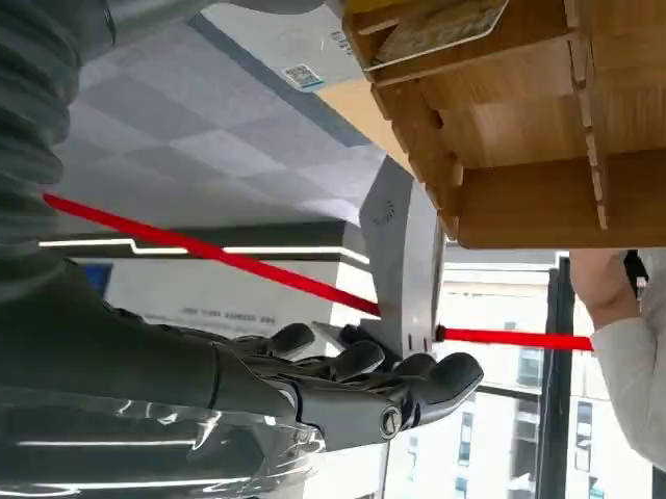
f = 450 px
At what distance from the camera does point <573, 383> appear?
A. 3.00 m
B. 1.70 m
A
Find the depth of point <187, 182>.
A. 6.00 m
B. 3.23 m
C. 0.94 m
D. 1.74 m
B
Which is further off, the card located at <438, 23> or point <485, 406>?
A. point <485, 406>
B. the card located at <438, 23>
A
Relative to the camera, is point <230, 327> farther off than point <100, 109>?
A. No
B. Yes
B
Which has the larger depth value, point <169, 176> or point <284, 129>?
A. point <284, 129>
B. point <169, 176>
B
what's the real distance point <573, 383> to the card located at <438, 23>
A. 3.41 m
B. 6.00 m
A
